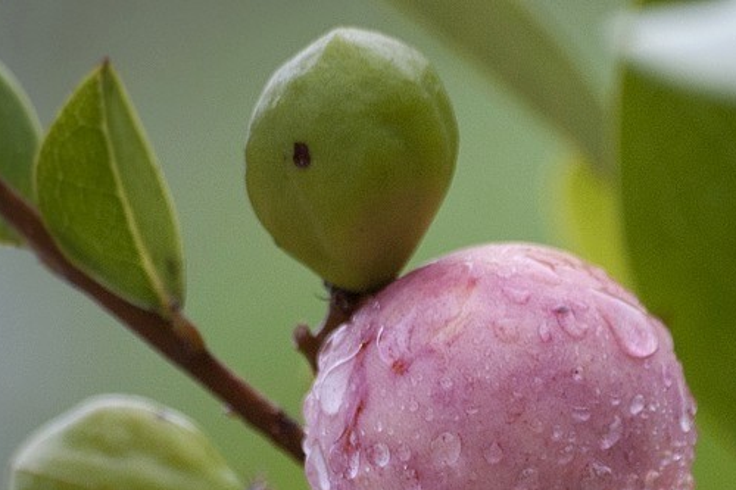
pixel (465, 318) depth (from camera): 6.0 in
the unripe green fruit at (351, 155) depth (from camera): 6.2 in
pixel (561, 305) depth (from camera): 6.0 in
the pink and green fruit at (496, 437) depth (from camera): 5.9 in
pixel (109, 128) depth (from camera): 6.5 in
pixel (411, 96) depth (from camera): 6.2 in
